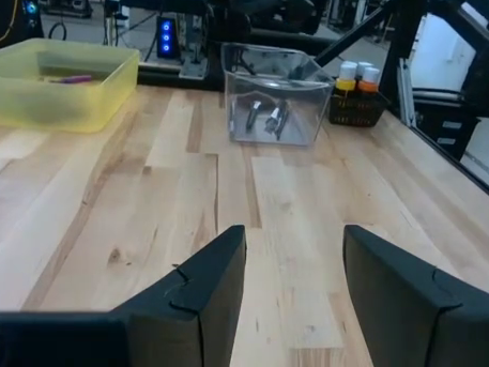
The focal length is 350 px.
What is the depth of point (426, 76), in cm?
404.8
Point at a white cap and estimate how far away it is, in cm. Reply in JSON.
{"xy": [349, 66], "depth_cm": 60.4}
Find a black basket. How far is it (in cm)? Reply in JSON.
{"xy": [355, 108], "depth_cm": 60.9}
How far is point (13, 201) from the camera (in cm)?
32.6
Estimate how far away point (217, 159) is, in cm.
45.4
